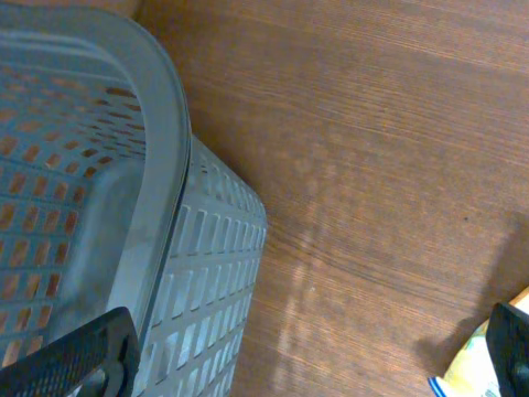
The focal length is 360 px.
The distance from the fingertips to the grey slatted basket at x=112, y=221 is 411 mm.
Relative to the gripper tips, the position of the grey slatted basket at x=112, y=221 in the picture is higher.
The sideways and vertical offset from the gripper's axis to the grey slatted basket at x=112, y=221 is 243 mm to the left and 139 mm down.
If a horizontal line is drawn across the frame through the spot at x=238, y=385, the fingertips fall above it.
